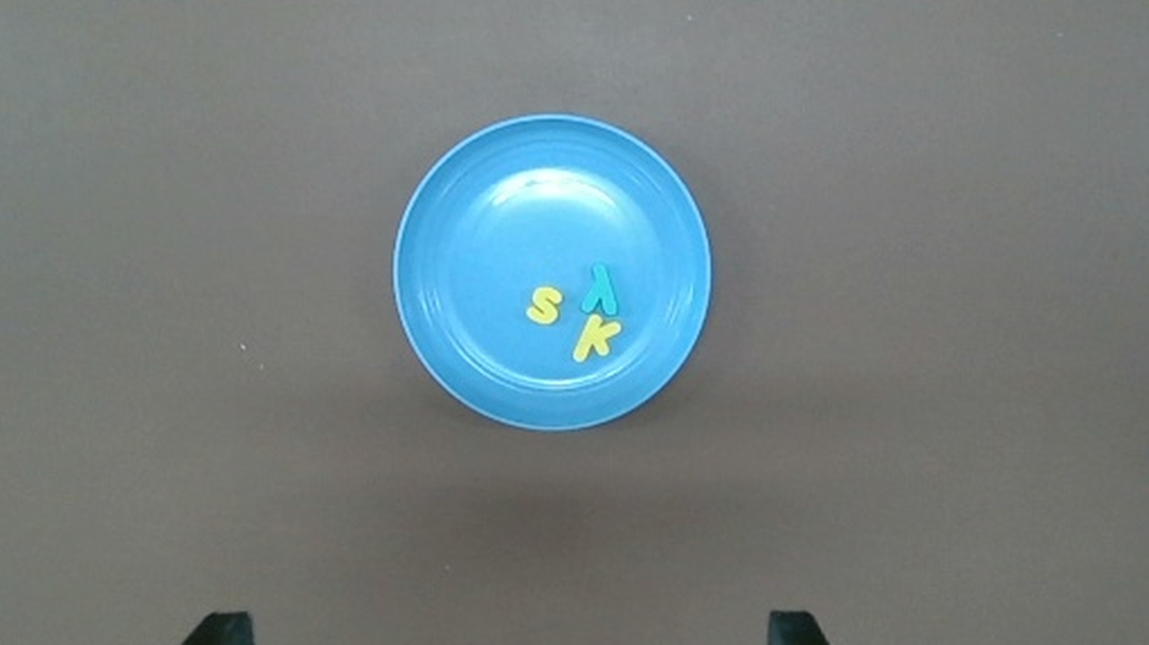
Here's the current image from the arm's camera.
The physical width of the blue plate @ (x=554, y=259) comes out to 196 mm.
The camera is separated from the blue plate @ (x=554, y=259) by 559 mm.
